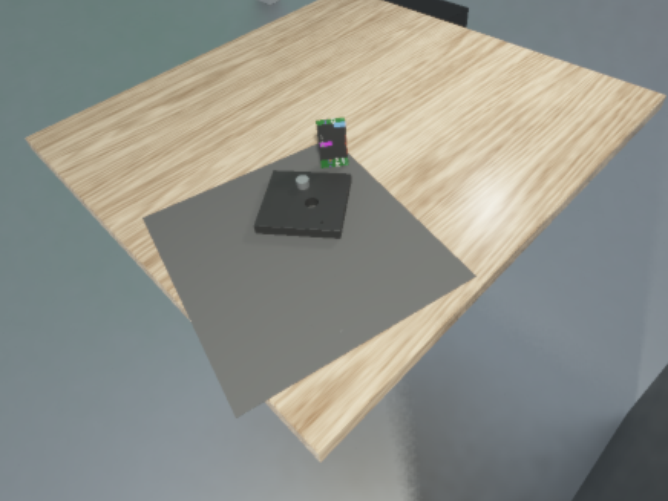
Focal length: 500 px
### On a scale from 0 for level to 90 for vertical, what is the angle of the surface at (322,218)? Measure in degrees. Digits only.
0

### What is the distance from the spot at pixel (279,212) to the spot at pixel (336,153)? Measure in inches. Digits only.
5.4

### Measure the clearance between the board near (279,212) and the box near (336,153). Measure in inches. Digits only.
1.0

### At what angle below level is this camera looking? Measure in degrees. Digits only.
49

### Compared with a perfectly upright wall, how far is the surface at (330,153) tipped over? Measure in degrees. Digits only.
0

